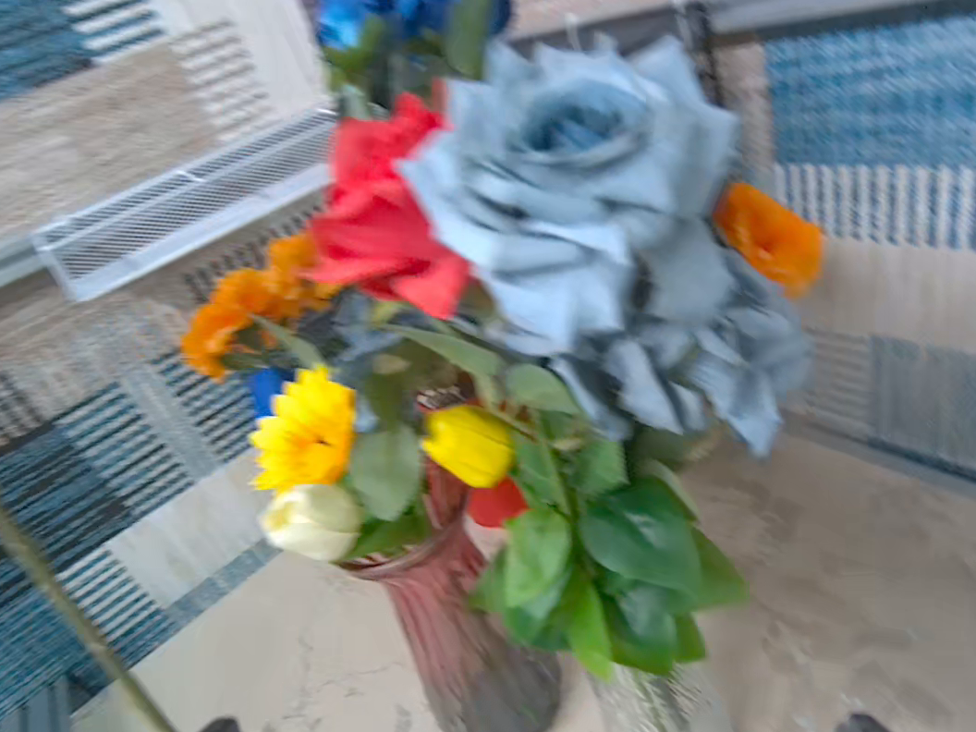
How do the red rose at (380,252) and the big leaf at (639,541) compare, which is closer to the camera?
the red rose

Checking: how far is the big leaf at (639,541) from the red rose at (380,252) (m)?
0.157 meters

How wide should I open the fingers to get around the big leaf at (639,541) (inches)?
1.7 inches

